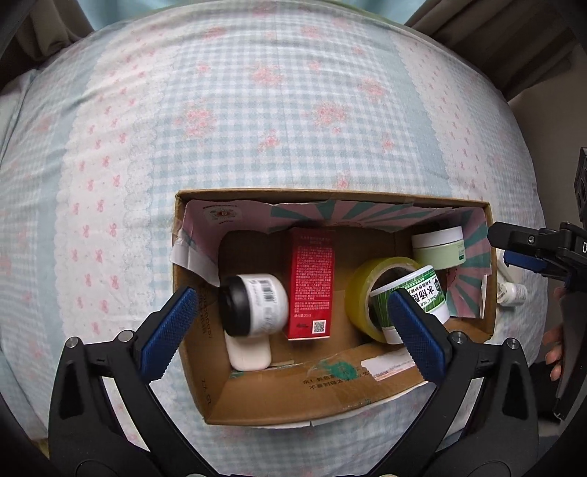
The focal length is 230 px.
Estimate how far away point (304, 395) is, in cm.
15.7
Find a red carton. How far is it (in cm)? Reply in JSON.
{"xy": [312, 250], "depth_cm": 20.9}
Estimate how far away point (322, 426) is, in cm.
20.8
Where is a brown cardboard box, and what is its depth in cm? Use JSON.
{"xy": [280, 394], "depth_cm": 16.1}
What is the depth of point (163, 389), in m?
0.187
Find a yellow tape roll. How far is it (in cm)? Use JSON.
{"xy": [367, 274], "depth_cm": 21.8}
